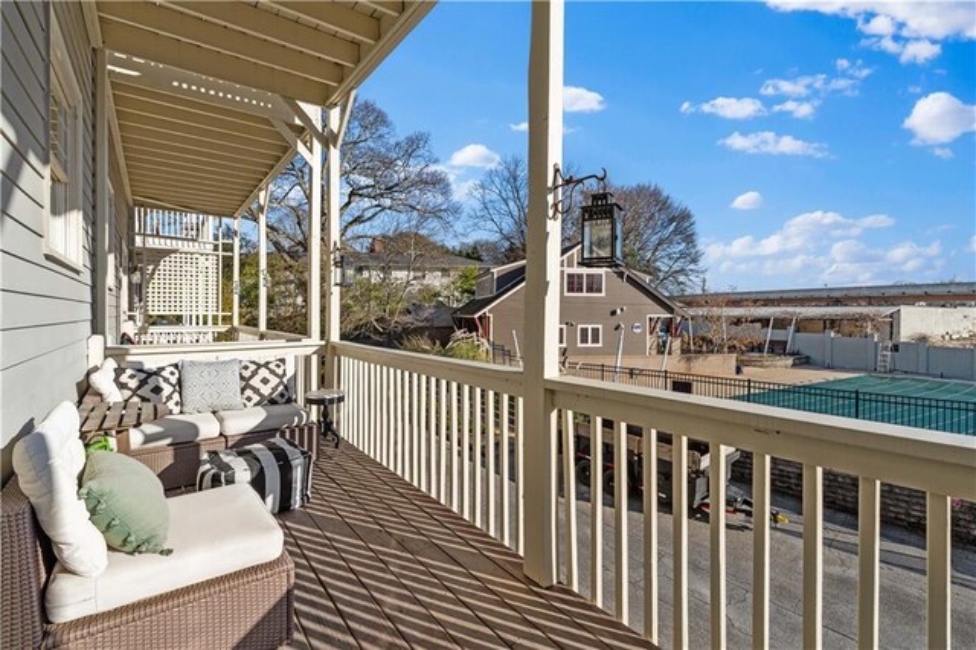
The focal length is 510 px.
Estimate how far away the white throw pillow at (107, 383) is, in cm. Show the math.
Opposite edges: (105, 358), (113, 403)
True size ≈ 30.9 cm
Size in pixels = √((113 - 105)² + (403 - 358)²) = 46 px
Depth = focal length · true size / size in pixels = 510 · 30.9 / 46 = 342.6 cm
